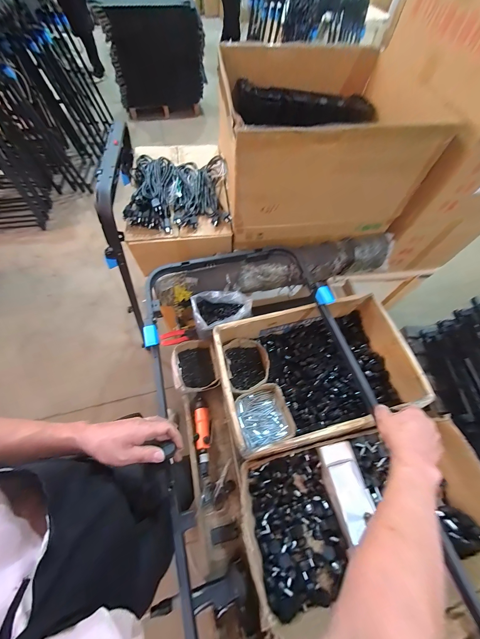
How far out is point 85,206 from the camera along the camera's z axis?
2.11 metres

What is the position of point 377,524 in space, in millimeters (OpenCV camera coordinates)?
(177, 265, 308)

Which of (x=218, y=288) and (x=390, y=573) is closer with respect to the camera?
(x=390, y=573)

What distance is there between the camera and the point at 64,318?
5.454 feet

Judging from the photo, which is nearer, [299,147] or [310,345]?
[299,147]

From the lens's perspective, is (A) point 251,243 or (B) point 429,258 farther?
(B) point 429,258

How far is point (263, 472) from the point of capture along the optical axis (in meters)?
0.66

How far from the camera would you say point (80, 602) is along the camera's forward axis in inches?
8.89

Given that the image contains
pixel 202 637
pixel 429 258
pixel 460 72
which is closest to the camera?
pixel 202 637

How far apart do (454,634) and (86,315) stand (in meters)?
2.00

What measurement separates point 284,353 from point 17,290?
1962 millimetres

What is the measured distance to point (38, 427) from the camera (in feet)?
1.28

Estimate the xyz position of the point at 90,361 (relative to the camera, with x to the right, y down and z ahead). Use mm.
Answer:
(-984, 273, 1564)

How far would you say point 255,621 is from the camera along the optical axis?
0.56 m

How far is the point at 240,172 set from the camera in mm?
588

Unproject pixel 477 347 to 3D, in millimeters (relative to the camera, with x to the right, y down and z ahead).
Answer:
(1152, 136, 1160)

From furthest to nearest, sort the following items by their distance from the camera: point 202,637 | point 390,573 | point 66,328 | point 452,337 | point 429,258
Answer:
point 66,328 > point 452,337 > point 429,258 > point 202,637 > point 390,573

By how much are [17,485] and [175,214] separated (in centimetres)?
79.0

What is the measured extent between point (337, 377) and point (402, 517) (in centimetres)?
47.6

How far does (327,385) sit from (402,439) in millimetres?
352

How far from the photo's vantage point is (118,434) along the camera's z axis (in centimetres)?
40.9

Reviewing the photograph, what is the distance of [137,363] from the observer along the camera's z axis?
150.0 cm

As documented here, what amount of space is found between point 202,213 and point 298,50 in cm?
60.9
